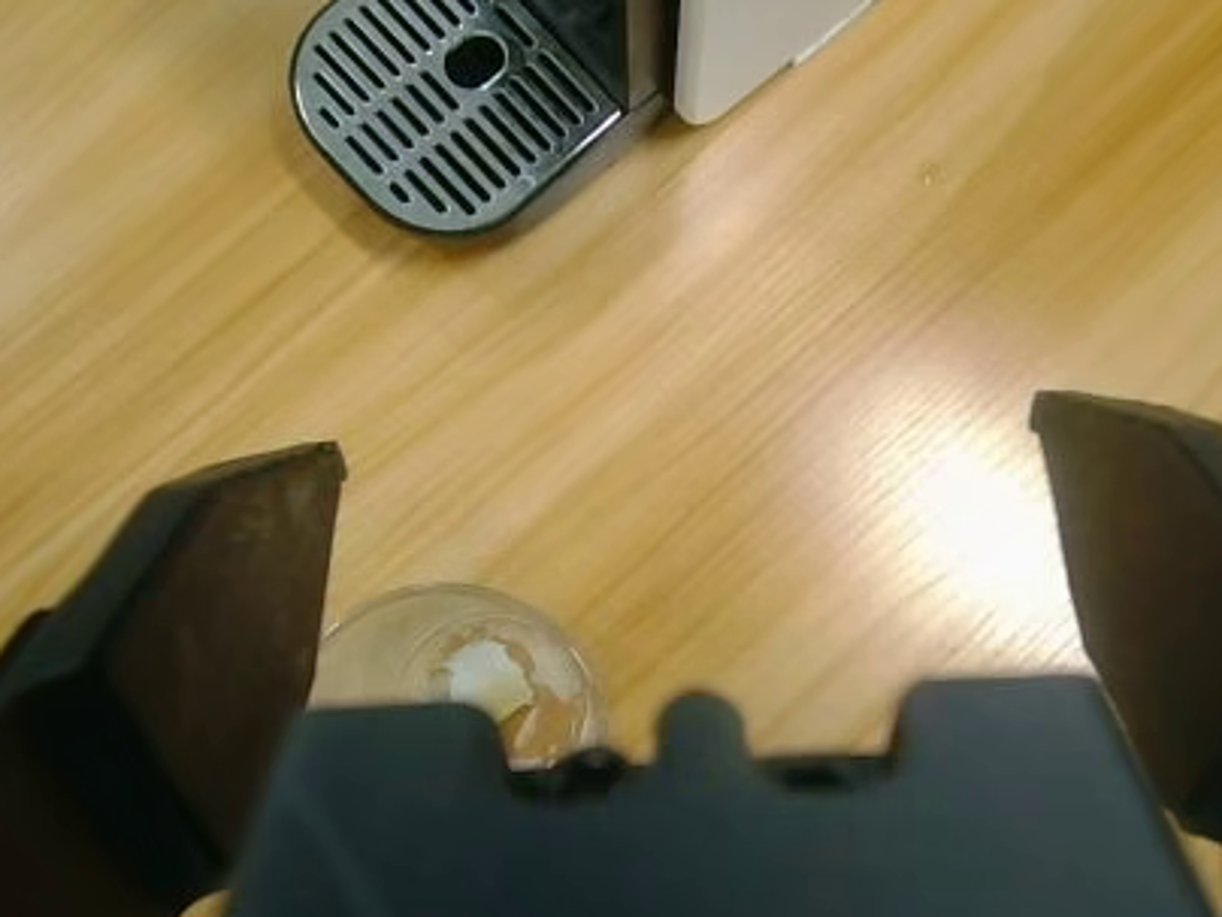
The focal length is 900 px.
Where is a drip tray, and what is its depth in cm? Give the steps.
Pixel: (437, 92)
Edge pixels: (348, 180), (527, 13)
Apparent span = √((527 − 348)² + (180 − 13)²) = 245 px
Real span ≈ 7.3 cm
Distance from the camera = focal length × real span ÷ apparent span = 900 × 7.3 ÷ 245 = 26.8 cm
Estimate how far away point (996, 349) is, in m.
0.294
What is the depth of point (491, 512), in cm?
28.0
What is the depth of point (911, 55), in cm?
30.2
